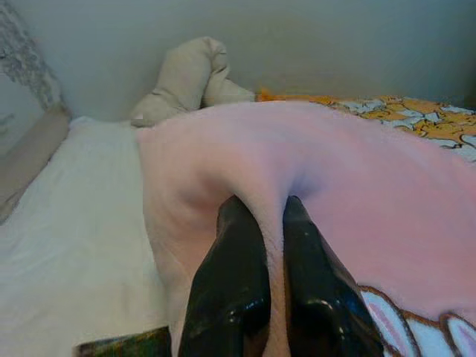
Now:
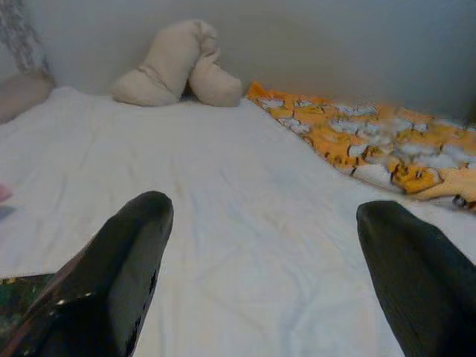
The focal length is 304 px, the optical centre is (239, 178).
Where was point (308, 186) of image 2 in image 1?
hidden
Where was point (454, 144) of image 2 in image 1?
[471, 132]
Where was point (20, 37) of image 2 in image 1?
[38, 76]
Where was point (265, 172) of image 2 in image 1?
hidden
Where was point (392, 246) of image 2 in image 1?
on the gripper
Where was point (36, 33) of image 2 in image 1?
[50, 69]
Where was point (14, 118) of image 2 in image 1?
[48, 159]
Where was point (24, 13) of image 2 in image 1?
[39, 53]
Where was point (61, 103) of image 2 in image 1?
[85, 136]
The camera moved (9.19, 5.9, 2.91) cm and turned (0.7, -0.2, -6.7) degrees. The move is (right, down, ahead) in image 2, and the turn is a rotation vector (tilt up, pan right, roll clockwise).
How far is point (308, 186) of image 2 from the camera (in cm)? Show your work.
Match in image 1: hidden, so can't triangulate
Estimated depth ≈ 63.0 cm
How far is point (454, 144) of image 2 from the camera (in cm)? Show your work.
Match in image 1: (471, 132)
Lens distortion: small
Corrected for the turn = (471, 132) rotated by (-0.7, 0.2, 6.7) degrees = (476, 163)
Shift in x = 476 - 454 = 22 px
Pixels from centre = 476 - 239 = 237 px
Depth = (focal length · move right - pixels from centre · move ahead) / shift = (304 · 9.19 - 237 · 2.91) / 22 = (2793.76 - 689.67) / 22 = 2104.09 / 22 = 95.6 cm
